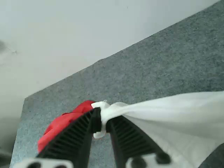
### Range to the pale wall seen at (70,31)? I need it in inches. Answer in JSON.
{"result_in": 19.2}

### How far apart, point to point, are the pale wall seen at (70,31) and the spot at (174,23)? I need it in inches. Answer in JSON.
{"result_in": 13.1}

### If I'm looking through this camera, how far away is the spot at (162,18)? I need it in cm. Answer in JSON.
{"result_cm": 49.5}

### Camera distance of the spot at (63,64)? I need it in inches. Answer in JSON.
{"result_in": 23.0}

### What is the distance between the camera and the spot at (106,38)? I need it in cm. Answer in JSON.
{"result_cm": 52.6}

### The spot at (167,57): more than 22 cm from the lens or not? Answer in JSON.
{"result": true}

